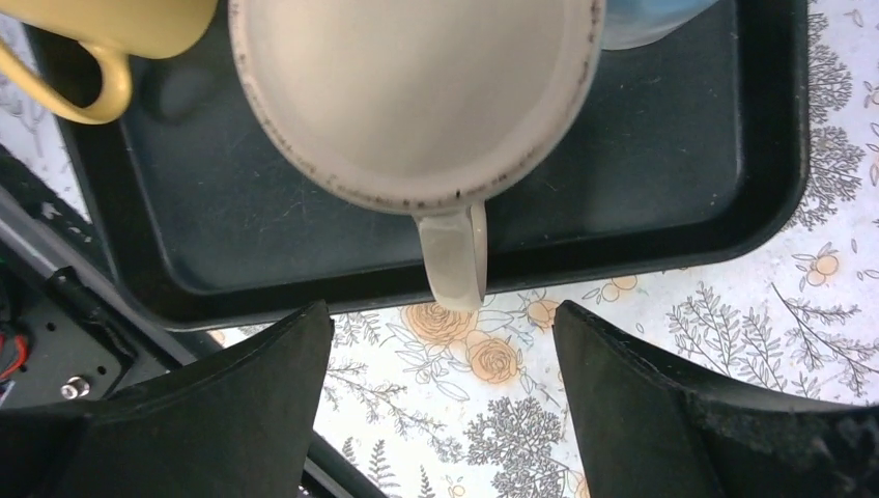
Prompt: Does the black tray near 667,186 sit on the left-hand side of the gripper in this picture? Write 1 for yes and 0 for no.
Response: 0

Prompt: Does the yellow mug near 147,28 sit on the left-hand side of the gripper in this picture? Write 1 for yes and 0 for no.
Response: 1

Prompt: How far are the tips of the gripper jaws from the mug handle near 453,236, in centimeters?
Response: Distance is 2.7 cm.

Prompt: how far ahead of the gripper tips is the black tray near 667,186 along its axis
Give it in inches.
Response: 3.2 in ahead.

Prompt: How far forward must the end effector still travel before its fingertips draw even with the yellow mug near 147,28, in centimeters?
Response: About 12.8 cm, forward only.

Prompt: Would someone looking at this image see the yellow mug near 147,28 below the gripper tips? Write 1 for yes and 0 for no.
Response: 0.

